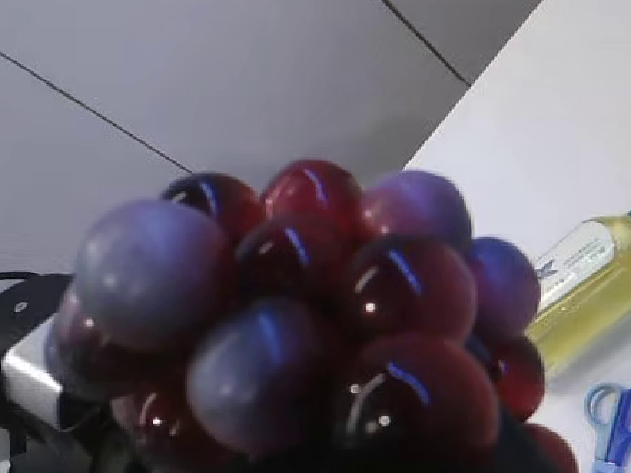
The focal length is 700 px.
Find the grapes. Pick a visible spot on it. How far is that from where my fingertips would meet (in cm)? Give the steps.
Where the fingertips would meet: at (393, 375), depth: about 12.1 cm
Grapes: at (299, 315), depth: about 9.4 cm
Ahead = object depth - fingertip depth = 9.4 - 12.1 = -2.7 cm
Right of the fingertips: about -1.2 cm
Down from the fingertips: about -1.4 cm
Distance = sqrt(ahead^2 + right^2 + down^2) = sqrt((-2.7)^2 + (-1.2)^2 + (-1.4)^2) = 3.3 cm
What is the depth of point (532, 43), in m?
0.77
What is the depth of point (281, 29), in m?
1.00
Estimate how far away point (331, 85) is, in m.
1.09
